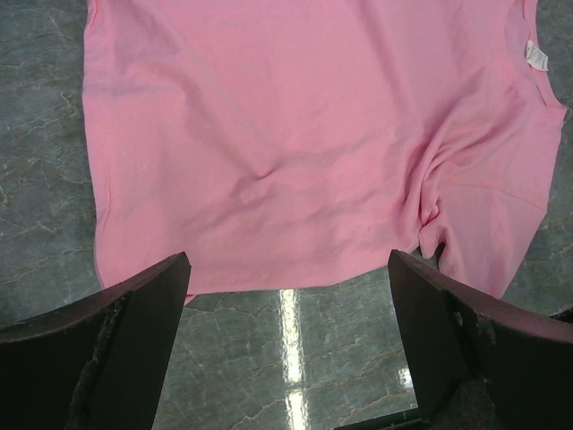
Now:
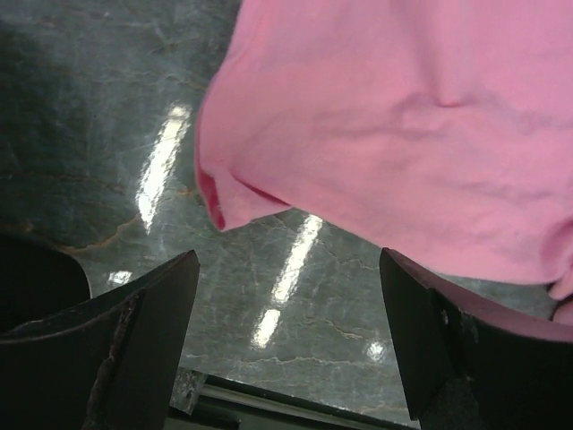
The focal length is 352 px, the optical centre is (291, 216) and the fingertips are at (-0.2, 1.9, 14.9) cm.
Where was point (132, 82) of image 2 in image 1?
[39, 269]
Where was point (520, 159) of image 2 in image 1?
[340, 181]
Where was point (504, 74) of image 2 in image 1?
[293, 137]
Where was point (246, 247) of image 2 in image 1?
[178, 342]
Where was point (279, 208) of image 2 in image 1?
[187, 300]
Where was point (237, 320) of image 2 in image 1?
[200, 402]
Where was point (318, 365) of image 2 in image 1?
[283, 404]
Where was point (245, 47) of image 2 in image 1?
[108, 209]
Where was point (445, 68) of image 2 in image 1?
[250, 154]
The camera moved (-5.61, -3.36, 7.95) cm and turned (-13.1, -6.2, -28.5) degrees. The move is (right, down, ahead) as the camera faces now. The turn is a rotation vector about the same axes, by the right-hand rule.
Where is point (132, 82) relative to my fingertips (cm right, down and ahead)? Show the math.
Same point in image 1: (39, 269)
Lens distortion: small, but the parallax is too slight for a reliable depth
Estimated depth ≈ 20.6 cm
Right of the camera = (x - centre x) * depth / focal length = (132 - 291) * 20.6 / 352 = -9.3 cm
Down from the camera = (y - centre y) * depth / focal length = (82 - 216) * 20.6 / 352 = -7.8 cm
Offset = (right, down, depth) - fingertips = (-9.3, -7.8, 20.6) - (-0.2, 1.9, 14.9) = (-9.1, -9.7, 5.7) cm
Between the fingers? no
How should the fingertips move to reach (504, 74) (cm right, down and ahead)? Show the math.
Same point in image 1: (293, 137)
Lens distortion: small
Corrected for the turn = (293, 137) rotated by (13.1, 6.2, 28.5) degrees = (394, 70)
Parallax in x = 394 - 504 = -110 px
Pixels from centre = 394 - 291 = 103 px
Depth = (focal length * move right - pixels from centre * move ahead) / parallax = (352 * (-5.61) - 103 * 7.95) / (-110) = (-1974.72 - 818.85) / (-110) = -2793.57 / (-110) = 25.4 cm
Right of the camera ≈ 15.6 cm
Down from the camera ≈ -10.4 cm
Offset = (right, down, depth) - fingertips = (15.6, -10.4, 25.4) - (-0.2, 1.9, 14.9) = (15.8, -12.3, 10.5) cm
Between the fingers? no
